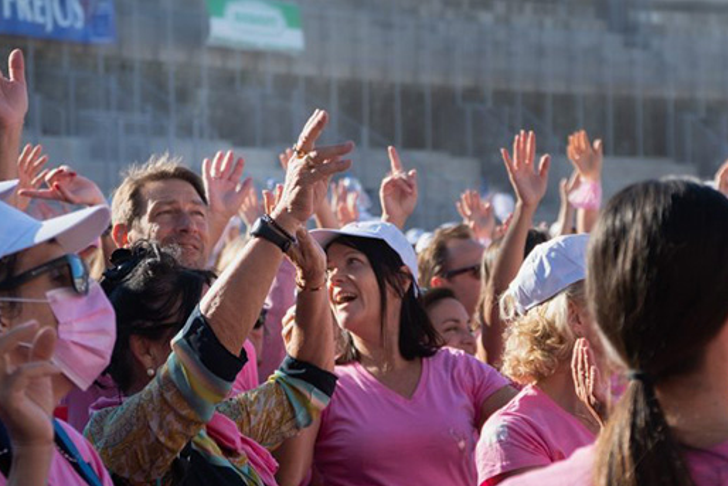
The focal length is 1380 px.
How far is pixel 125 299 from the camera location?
146 inches

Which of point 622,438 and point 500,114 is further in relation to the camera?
point 500,114

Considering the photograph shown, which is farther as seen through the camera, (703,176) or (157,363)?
(703,176)

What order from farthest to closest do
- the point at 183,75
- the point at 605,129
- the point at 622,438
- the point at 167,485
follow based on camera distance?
the point at 605,129, the point at 183,75, the point at 167,485, the point at 622,438

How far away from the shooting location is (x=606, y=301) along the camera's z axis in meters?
2.25

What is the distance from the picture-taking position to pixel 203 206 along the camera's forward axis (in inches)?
214

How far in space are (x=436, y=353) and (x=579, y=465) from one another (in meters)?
2.52

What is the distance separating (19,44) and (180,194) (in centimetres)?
2124

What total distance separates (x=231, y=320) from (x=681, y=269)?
4.24 feet

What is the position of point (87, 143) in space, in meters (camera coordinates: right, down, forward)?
(-4.70, -1.68, 23.57)

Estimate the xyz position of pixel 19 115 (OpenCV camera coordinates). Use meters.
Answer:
(-1.23, -0.46, 4.97)

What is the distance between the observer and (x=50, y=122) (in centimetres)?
2370

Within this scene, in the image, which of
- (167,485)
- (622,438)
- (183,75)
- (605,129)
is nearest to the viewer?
(622,438)

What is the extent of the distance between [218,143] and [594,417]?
22750mm

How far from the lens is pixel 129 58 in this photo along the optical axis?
2766cm

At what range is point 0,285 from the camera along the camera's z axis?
2708 mm

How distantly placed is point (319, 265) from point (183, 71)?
81.9ft

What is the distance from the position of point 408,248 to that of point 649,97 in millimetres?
30010

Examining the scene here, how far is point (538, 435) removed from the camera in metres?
3.89

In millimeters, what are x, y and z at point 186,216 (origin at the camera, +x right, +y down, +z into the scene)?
(-686, -104, 5356)

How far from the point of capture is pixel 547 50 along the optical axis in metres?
33.1

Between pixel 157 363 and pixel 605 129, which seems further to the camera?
pixel 605 129

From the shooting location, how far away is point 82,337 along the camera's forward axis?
2801mm
